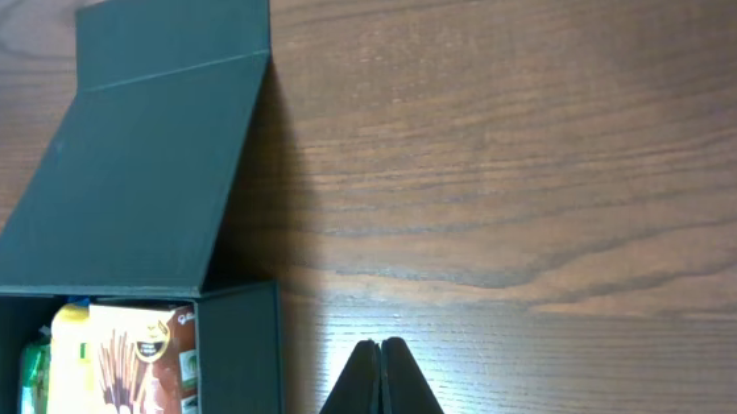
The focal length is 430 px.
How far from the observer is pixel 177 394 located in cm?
23.1

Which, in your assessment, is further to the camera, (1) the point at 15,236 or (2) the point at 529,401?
(1) the point at 15,236

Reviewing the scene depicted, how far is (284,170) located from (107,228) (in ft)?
0.40

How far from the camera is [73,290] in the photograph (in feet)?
0.88

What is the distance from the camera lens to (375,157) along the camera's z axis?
28.6 centimetres

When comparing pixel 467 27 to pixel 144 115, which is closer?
pixel 467 27

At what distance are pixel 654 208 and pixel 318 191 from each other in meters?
0.20

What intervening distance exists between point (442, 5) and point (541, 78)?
79 mm

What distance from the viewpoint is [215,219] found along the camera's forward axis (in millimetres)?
253

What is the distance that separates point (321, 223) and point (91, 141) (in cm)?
20.1

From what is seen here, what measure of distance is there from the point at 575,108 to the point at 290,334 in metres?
0.24

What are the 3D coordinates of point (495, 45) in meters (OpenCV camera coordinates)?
(0.077, -0.099, 0.261)

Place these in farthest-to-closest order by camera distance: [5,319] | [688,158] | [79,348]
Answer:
[5,319] > [79,348] > [688,158]

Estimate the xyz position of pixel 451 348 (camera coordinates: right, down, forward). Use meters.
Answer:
(0.052, 0.089, 0.265)

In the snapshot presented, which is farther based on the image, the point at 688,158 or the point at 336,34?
the point at 336,34

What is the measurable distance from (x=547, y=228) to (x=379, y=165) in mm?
112

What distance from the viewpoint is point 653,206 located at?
22.9 centimetres

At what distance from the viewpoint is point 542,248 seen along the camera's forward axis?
0.814ft

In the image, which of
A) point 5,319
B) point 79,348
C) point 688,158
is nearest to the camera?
point 688,158

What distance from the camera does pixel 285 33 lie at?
0.31 meters

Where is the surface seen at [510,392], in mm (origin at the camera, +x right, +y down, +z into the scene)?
(85, 111, 252)

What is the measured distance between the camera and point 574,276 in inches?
9.51

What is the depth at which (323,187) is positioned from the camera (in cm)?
29.9
